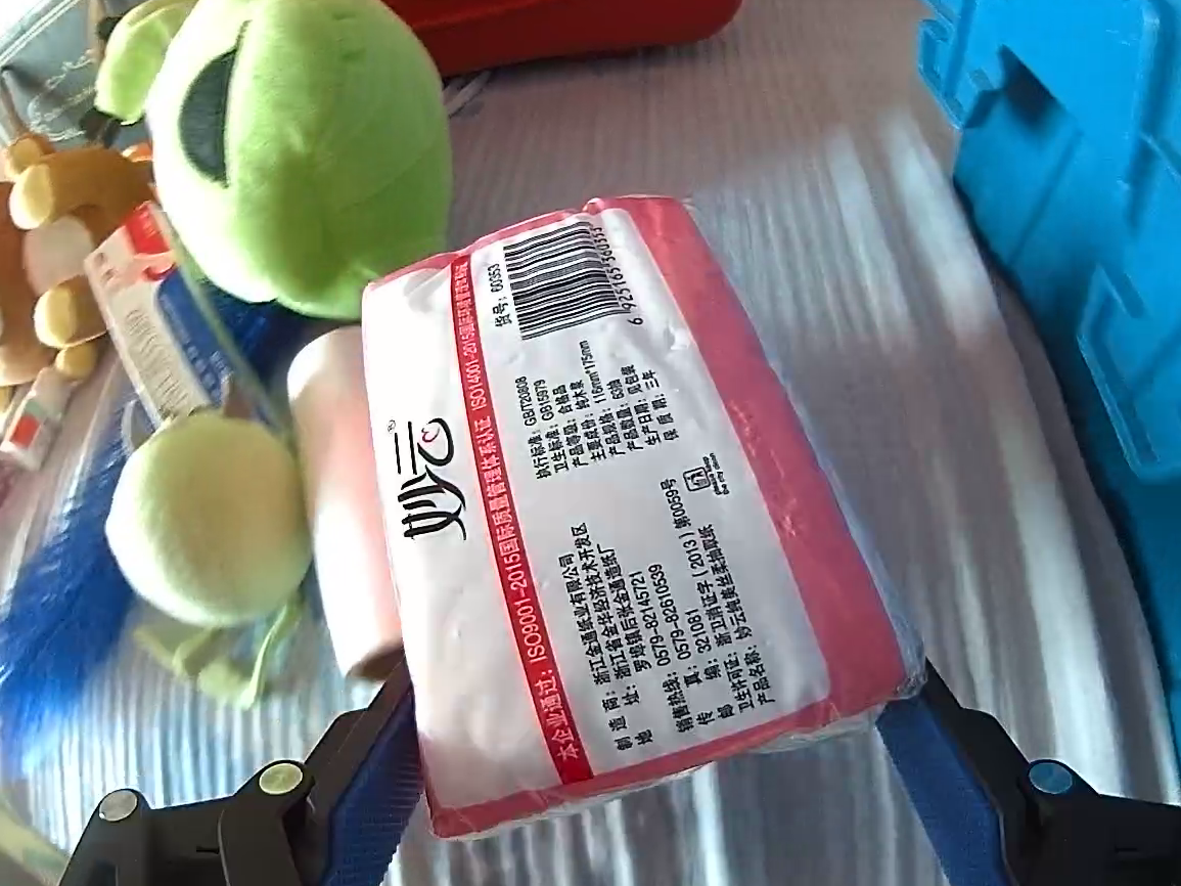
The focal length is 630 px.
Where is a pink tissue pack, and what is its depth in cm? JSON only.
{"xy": [619, 485], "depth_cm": 9.2}
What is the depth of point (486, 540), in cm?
9.0
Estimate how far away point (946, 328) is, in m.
0.21
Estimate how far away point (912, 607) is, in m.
0.17
